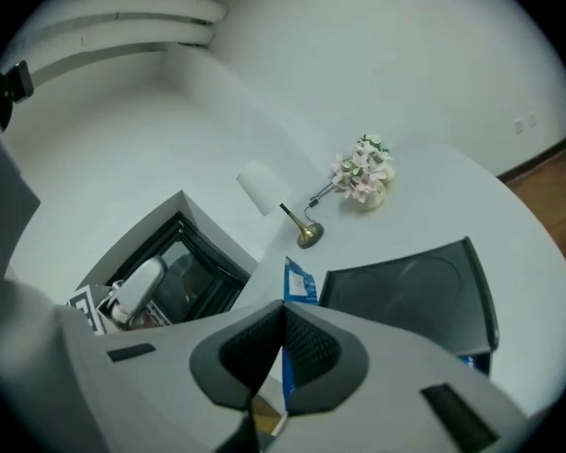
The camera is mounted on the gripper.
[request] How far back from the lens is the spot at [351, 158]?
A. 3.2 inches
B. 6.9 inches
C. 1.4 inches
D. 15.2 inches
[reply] D. 15.2 inches
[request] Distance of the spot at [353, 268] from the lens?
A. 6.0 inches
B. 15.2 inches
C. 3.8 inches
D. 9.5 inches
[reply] D. 9.5 inches
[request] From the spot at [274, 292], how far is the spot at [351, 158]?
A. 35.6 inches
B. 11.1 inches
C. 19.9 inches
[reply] C. 19.9 inches
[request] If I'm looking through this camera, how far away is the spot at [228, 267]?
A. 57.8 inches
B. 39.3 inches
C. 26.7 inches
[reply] B. 39.3 inches
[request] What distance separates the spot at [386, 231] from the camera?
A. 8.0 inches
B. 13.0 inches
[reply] B. 13.0 inches
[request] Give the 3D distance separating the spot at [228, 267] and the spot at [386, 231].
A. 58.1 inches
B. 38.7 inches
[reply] B. 38.7 inches
